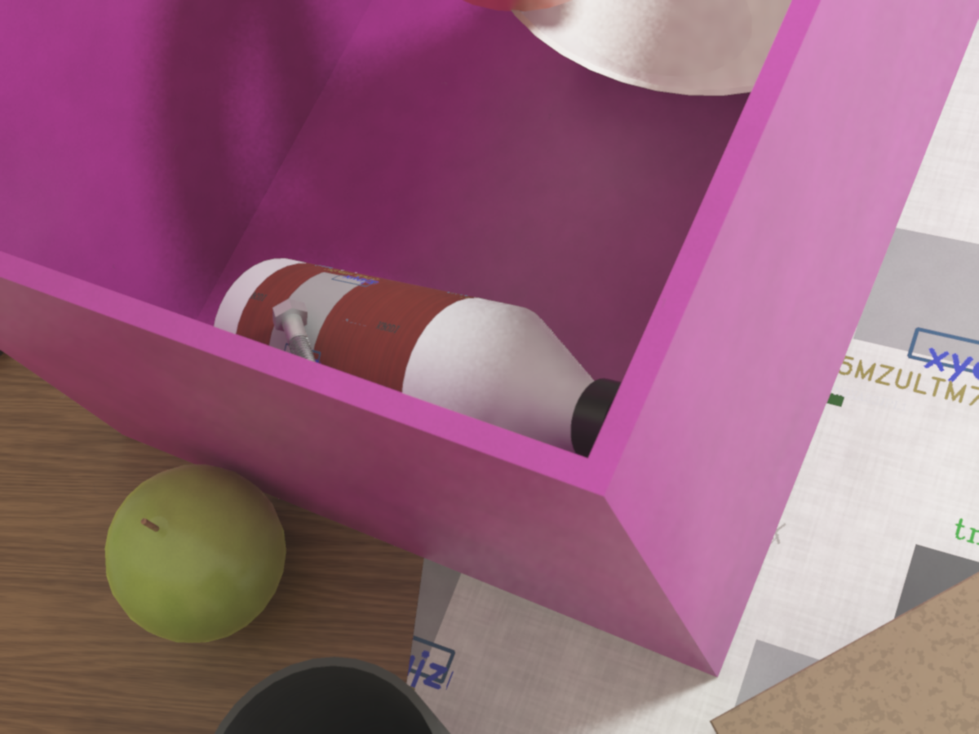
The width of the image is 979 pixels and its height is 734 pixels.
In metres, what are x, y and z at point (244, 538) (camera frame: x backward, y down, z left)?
(-0.534, 0.068, 0.097)

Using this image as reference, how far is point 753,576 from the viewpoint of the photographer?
517 millimetres

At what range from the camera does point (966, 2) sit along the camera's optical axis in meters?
0.559

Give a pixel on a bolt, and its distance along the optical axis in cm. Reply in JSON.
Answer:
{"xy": [294, 326], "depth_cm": 51.3}

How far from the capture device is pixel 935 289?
1.817 ft

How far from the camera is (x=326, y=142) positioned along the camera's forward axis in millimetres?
669

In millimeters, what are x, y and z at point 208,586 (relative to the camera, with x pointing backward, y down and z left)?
(-527, 86, 110)

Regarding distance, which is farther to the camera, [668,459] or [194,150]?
[194,150]

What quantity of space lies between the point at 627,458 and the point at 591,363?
25.1 centimetres

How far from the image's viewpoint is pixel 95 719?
0.579 m

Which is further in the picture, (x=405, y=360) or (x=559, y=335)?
(x=559, y=335)

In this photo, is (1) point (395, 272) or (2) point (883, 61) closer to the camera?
(2) point (883, 61)

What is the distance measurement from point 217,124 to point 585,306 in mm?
189

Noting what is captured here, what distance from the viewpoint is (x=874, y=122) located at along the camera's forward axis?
1.536ft

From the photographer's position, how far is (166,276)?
617 millimetres

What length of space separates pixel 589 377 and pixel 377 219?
20.0 cm

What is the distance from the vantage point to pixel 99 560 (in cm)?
61.1

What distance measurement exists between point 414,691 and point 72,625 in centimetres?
23.4
